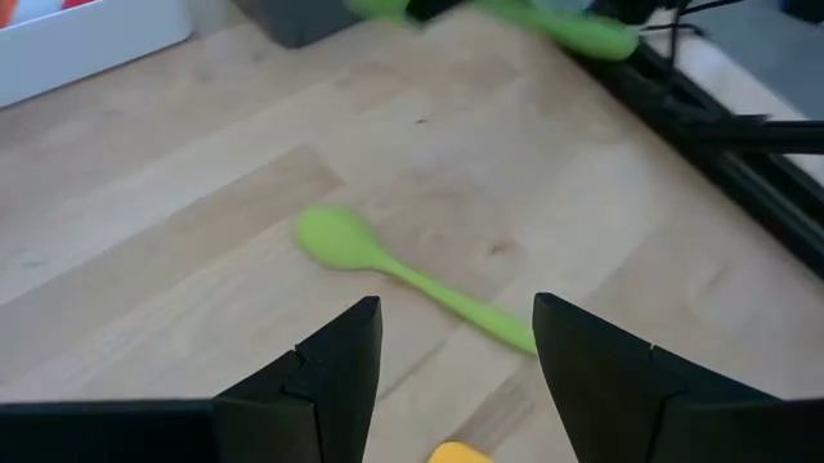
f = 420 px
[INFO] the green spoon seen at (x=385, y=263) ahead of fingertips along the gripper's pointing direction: 7.0 inches
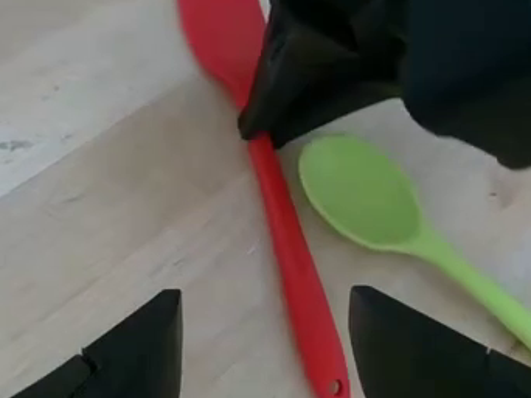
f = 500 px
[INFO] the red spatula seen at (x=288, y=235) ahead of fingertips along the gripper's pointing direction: 3.6 inches
